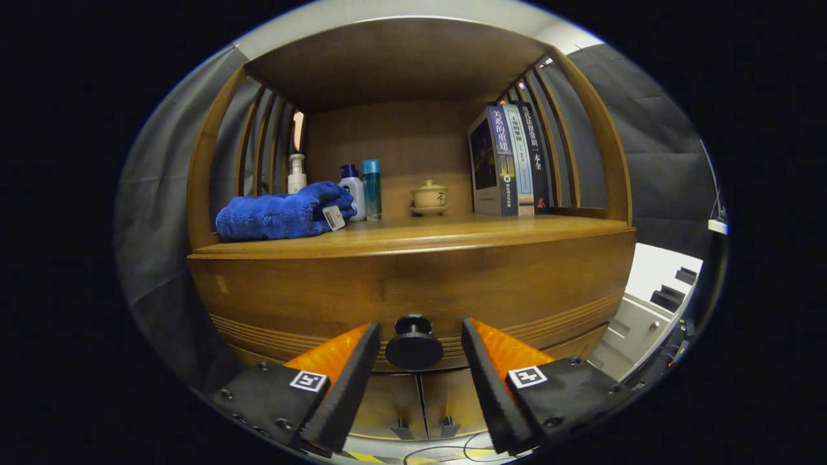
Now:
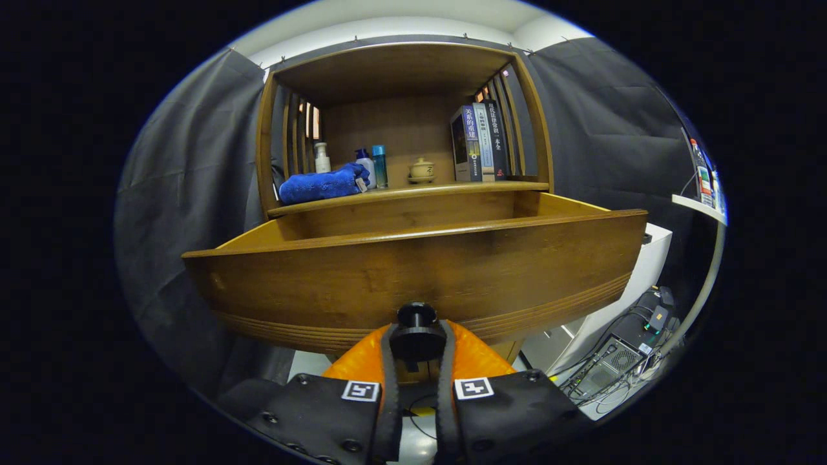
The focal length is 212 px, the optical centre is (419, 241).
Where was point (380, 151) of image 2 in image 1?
[372, 168]
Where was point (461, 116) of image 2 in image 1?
[487, 121]
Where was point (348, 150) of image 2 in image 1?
[333, 166]
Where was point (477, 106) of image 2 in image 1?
[508, 108]
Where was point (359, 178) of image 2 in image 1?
[331, 207]
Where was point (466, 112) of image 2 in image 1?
[494, 115]
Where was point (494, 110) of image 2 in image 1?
[530, 115]
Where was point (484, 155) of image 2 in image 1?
[521, 177]
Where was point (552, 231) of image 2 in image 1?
moved
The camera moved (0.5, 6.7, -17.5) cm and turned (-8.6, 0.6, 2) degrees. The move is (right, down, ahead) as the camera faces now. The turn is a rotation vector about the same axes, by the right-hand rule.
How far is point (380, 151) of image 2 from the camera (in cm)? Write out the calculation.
Same point in image 1: (372, 168)
Lens distortion: too large to triangulate
Estimated depth ≈ 54.8 cm
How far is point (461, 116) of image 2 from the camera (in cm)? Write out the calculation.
Same point in image 1: (487, 121)
Lens distortion: too large to triangulate
Estimated depth ≈ 46.4 cm
